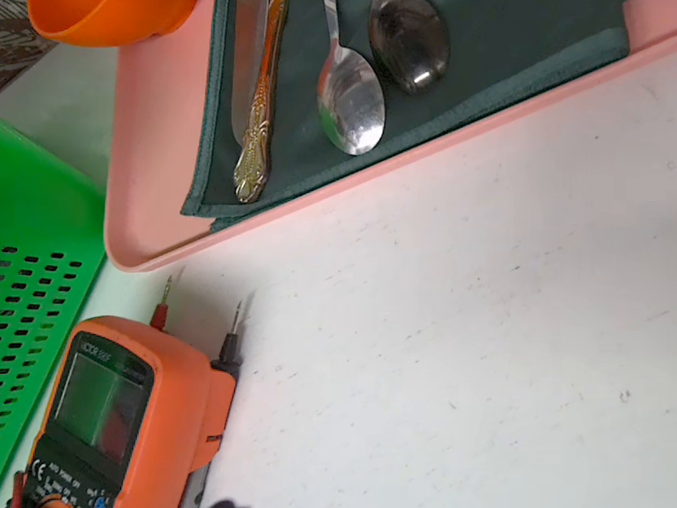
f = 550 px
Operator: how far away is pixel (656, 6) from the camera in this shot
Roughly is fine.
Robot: Approx. 19 cm.
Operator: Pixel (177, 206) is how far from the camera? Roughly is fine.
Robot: Approx. 37 cm.
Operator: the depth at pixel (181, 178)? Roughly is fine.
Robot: Approx. 37 cm.
